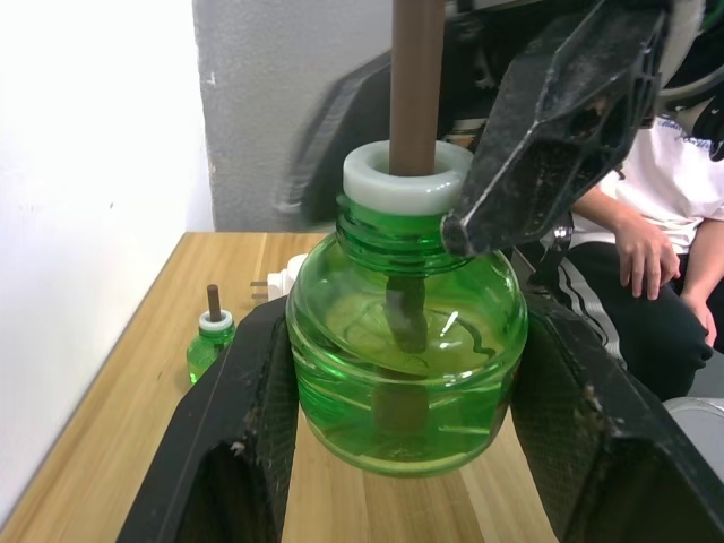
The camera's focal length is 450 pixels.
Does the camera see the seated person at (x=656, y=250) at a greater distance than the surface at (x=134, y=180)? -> Yes.
